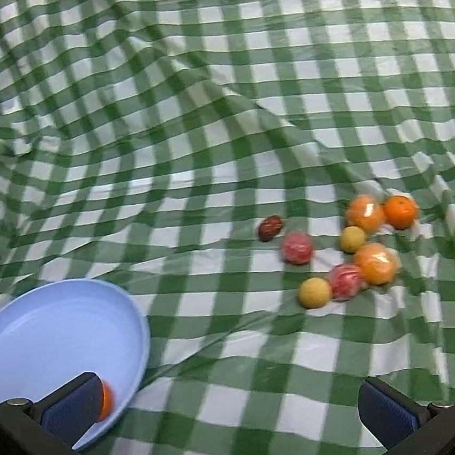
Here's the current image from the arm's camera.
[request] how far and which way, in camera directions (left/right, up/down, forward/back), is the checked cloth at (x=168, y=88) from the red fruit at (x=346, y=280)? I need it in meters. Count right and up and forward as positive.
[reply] [-0.187, +0.270, +0.177]
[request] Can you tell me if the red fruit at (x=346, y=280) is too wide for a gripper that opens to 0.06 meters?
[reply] Nope
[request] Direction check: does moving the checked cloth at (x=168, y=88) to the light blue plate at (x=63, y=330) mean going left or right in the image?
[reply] left
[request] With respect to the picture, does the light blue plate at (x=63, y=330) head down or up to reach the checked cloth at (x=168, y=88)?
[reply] up
